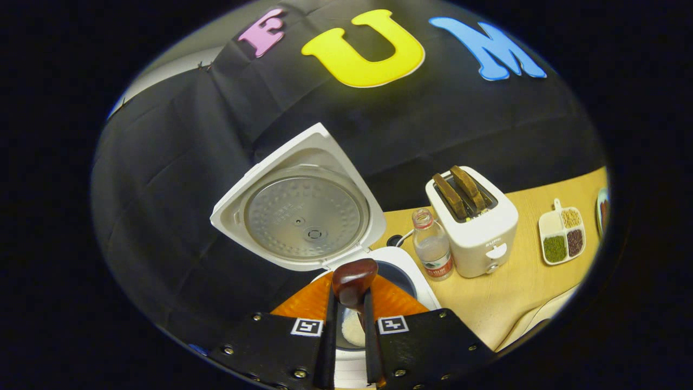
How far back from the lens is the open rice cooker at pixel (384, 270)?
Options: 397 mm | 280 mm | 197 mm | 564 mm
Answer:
280 mm
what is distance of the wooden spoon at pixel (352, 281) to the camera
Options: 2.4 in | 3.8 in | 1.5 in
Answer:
3.8 in
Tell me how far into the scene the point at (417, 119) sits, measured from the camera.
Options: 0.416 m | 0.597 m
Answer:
0.416 m
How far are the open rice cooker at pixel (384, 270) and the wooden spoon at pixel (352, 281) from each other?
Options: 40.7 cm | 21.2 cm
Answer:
21.2 cm
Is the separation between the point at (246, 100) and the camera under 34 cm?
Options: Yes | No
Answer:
No
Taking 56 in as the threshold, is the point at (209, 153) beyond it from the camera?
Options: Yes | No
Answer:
No
